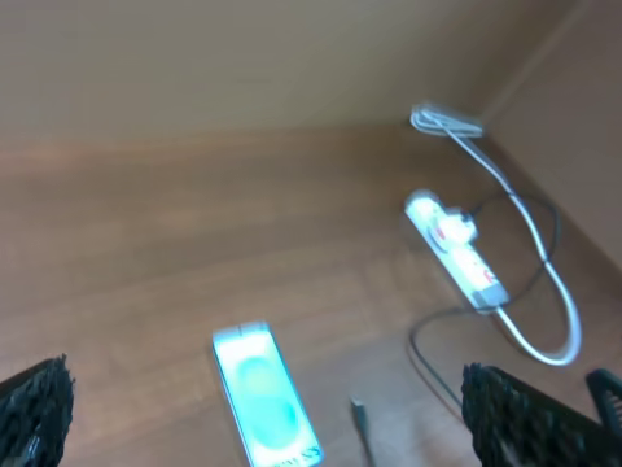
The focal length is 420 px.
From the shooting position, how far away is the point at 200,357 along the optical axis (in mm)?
427

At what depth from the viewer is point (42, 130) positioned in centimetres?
51.4

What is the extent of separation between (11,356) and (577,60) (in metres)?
1.039

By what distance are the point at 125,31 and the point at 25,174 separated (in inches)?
8.13

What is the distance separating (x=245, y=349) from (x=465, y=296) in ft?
1.170

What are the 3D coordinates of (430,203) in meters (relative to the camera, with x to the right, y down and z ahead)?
(0.193, -0.050, 0.701)

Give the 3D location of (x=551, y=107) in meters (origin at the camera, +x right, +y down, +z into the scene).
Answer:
(0.496, -0.262, 0.909)

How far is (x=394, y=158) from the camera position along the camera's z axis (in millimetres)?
796

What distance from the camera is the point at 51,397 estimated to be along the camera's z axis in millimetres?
82

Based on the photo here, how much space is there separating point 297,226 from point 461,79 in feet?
1.747

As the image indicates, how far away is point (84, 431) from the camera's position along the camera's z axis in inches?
13.67

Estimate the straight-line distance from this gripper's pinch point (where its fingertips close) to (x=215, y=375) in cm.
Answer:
35.8

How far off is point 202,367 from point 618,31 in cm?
91.6

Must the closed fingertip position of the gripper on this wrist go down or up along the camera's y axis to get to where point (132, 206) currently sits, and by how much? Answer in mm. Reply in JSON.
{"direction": "up", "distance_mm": 67}

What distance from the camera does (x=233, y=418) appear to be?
15.93 inches

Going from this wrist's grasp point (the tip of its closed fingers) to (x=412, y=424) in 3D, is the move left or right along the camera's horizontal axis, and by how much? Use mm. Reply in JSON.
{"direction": "right", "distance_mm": 122}

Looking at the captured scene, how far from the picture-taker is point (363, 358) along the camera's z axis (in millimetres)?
505

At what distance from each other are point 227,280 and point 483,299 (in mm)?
375

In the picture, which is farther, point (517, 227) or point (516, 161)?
point (516, 161)

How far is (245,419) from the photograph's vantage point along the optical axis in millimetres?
405

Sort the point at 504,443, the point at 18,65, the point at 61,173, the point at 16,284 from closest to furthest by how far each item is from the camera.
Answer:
the point at 504,443 → the point at 16,284 → the point at 18,65 → the point at 61,173

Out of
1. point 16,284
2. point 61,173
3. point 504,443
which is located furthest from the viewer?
point 61,173

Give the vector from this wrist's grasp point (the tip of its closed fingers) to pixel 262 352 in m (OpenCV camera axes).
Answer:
(-0.045, 0.095, 0.361)

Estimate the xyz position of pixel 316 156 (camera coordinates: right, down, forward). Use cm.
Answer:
(0.8, -13.0, 71.1)

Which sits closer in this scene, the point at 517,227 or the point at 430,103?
the point at 517,227

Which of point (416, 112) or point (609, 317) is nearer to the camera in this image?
point (609, 317)

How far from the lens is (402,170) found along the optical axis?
2.571 feet
